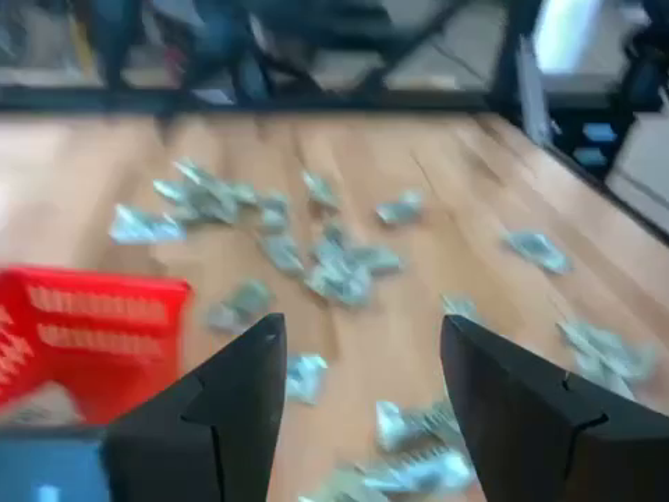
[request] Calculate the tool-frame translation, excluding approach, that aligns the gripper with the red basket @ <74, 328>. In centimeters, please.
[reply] 15.5 left / 7.3 down
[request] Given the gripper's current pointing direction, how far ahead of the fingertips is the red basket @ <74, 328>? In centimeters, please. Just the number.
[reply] 13.2
